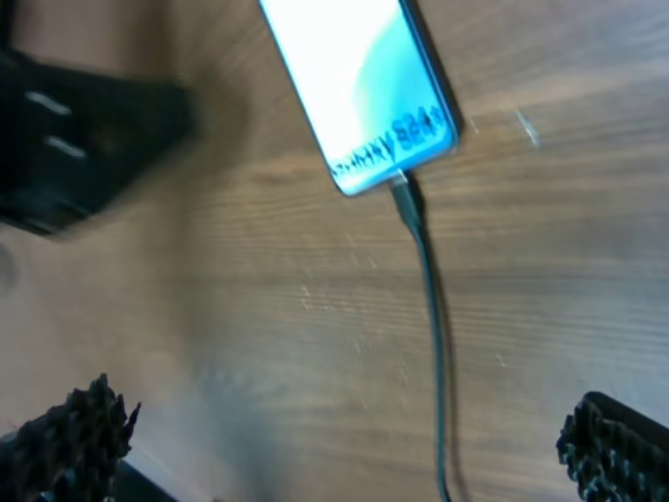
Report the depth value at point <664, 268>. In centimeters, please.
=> Estimated at 14.7 centimeters.
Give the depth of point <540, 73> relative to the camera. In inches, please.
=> I'd say 6.1 inches.
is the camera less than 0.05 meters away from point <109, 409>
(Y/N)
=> N
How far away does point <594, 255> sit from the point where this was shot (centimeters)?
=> Roughly 16.1 centimeters from the viewpoint.
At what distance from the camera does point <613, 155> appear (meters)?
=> Close to 0.147 meters.
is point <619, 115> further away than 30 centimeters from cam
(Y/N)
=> N
